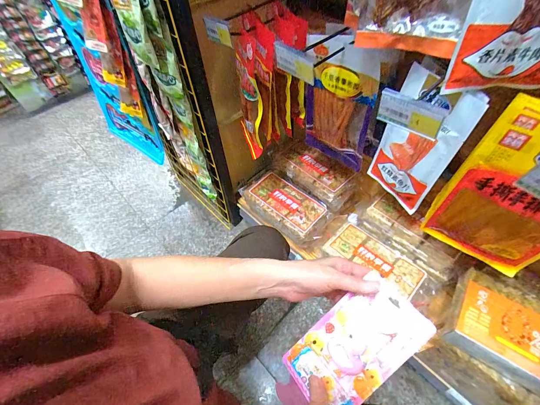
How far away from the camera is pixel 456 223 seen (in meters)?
0.515

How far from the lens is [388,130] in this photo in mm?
558

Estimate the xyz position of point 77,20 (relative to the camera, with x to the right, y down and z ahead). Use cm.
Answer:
(-53.1, -50.3, 75.8)

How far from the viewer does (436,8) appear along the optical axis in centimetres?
37.5

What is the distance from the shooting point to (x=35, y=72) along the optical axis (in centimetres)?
170.6

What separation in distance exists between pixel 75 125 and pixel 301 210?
5.409 ft

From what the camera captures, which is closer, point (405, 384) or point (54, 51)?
point (405, 384)

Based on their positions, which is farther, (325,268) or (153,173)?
(153,173)

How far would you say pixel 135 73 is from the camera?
26.23 inches

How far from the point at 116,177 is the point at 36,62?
1048 millimetres

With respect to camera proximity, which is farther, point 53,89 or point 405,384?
point 53,89

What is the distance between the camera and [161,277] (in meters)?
0.366

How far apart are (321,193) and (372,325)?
0.515 m

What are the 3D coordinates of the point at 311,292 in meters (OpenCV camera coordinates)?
(0.054, 0.115, 0.352)

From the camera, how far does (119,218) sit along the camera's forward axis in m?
1.173

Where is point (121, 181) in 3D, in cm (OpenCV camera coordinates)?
(-70.8, -10.1, 131.5)

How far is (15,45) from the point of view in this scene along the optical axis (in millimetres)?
1580

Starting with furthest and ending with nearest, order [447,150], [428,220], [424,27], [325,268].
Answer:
[428,220]
[447,150]
[424,27]
[325,268]

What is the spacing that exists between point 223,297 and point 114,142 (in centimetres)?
146.6

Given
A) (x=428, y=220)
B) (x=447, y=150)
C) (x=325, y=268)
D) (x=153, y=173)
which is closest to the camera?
(x=325, y=268)

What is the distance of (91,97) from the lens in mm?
1859

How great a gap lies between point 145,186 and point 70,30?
63.6 cm

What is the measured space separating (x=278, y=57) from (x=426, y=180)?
0.357 m
